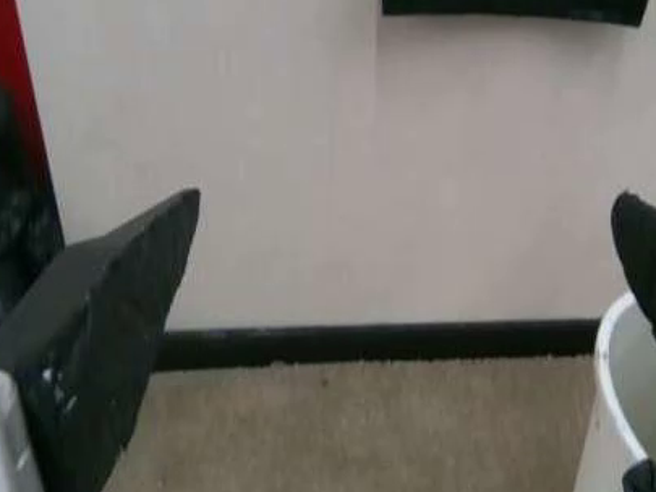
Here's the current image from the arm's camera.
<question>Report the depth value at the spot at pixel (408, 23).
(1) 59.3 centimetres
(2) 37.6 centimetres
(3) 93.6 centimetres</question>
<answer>1</answer>
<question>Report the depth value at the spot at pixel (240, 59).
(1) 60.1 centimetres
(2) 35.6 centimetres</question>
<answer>1</answer>
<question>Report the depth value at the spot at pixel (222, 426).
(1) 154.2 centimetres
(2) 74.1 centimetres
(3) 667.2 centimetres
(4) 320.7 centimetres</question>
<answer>2</answer>
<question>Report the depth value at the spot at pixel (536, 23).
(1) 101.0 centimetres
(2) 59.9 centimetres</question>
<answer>2</answer>
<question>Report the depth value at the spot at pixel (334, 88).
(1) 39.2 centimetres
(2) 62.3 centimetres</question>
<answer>2</answer>
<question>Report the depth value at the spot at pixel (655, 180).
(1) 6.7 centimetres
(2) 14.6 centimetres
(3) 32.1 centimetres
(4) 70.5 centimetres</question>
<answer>4</answer>
